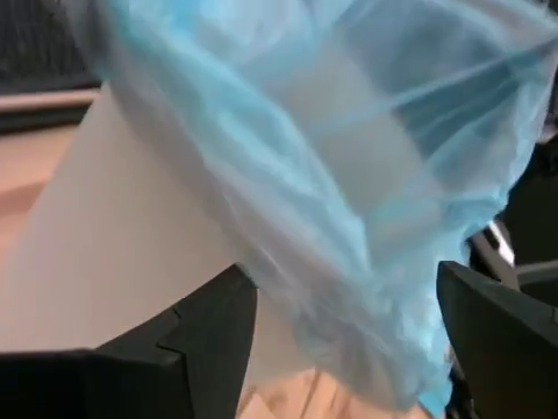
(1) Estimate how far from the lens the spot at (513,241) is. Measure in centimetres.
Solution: That's 218.4 centimetres.
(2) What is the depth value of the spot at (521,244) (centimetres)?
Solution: The depth is 216.9 centimetres.
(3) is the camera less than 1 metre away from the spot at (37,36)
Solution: yes
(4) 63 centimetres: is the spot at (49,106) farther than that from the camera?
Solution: no
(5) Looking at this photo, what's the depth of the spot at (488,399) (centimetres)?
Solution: Depth: 7.6 centimetres.
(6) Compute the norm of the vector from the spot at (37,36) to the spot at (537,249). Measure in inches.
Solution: 99.0 inches
